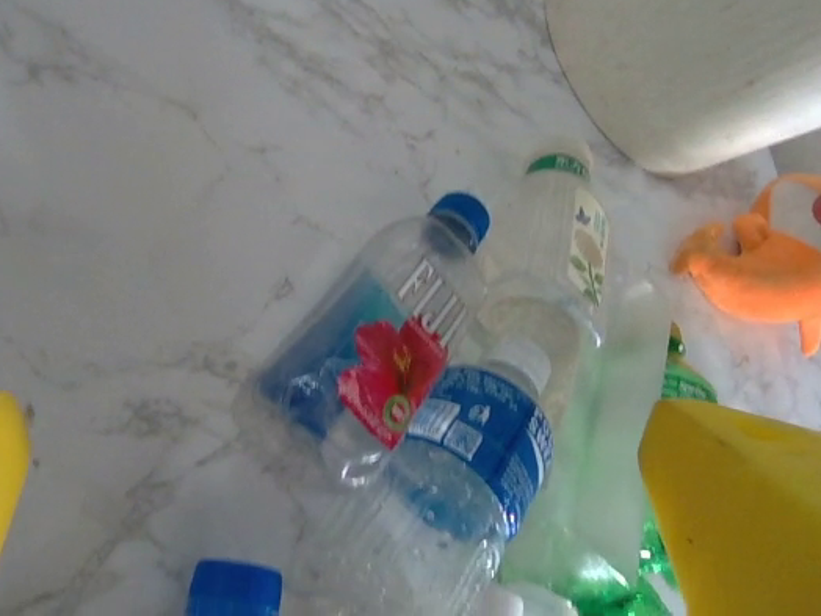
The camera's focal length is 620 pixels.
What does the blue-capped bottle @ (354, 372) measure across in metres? 0.056 m.
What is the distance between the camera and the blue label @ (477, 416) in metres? 0.245 m.
